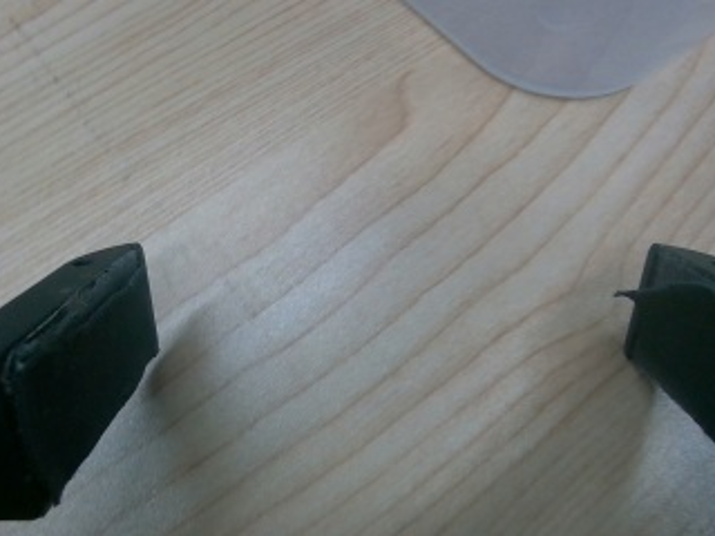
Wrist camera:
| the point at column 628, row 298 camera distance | 99 millimetres |
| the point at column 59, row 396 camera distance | 60 millimetres |
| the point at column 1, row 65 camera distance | 131 millimetres |
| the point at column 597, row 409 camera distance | 91 millimetres |
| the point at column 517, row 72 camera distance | 124 millimetres |
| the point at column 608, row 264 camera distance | 103 millimetres |
